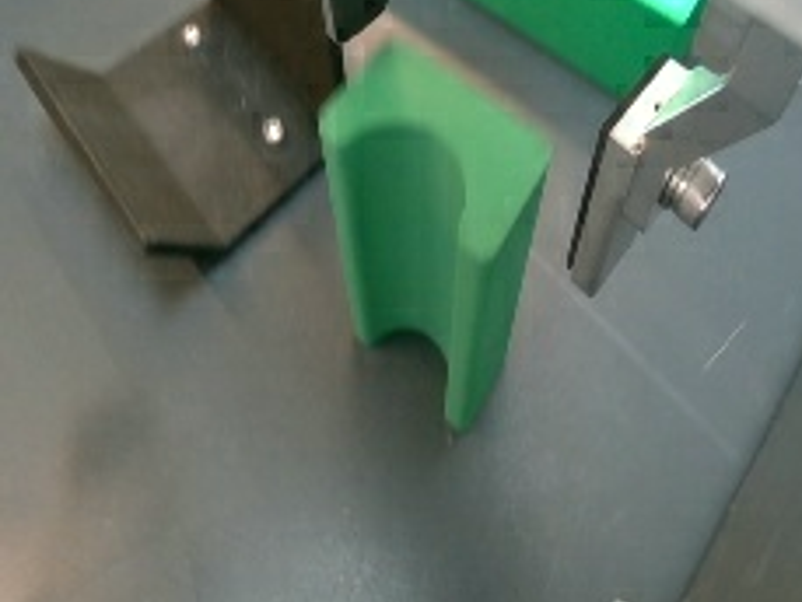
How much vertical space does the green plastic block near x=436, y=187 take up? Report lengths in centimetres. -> 10.1 cm
